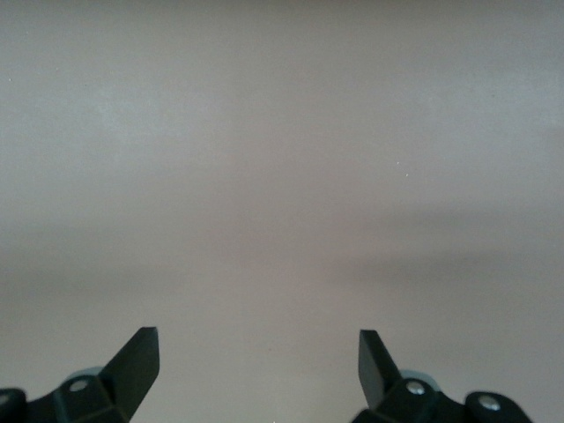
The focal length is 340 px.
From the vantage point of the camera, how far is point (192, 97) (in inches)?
19.72

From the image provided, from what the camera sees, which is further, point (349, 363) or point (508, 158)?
point (349, 363)

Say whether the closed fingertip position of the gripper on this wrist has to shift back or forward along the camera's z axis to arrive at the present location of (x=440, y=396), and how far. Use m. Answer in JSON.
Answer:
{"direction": "back", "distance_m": 0.062}

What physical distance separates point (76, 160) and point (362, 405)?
616 millimetres

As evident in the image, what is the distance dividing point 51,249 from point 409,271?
57.6 centimetres

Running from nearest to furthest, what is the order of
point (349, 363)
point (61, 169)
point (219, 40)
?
point (219, 40), point (61, 169), point (349, 363)

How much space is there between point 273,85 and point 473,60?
28.9 centimetres

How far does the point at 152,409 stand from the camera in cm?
59.4

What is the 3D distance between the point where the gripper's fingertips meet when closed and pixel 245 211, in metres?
0.37

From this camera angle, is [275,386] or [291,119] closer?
[291,119]

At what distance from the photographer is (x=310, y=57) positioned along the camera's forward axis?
1.602 feet

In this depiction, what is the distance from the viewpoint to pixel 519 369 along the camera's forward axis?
1.851ft

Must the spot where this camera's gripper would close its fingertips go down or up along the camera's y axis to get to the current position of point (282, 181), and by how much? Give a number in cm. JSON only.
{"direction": "up", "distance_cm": 10.7}

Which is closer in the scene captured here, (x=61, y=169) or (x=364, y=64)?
(x=364, y=64)

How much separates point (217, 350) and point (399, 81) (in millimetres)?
512

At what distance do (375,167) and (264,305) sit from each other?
28.0 cm

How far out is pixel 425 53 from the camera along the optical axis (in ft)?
1.59

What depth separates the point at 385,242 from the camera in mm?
533

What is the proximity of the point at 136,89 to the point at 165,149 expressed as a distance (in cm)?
9.6

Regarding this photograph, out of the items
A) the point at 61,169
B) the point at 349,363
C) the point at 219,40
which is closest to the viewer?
the point at 219,40

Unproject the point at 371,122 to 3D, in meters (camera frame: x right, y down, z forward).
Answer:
(0.129, -0.133, 0.503)

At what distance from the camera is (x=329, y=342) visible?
0.56 m

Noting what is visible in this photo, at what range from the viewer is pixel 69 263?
55.0cm

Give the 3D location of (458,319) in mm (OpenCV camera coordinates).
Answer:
(284, 174, 552)

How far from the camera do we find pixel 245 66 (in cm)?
49.2

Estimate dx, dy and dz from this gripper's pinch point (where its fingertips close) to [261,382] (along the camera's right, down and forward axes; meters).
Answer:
(-0.028, 0.229, 0.416)

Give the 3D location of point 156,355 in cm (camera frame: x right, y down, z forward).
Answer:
(-5.7, 6.4, 15.2)
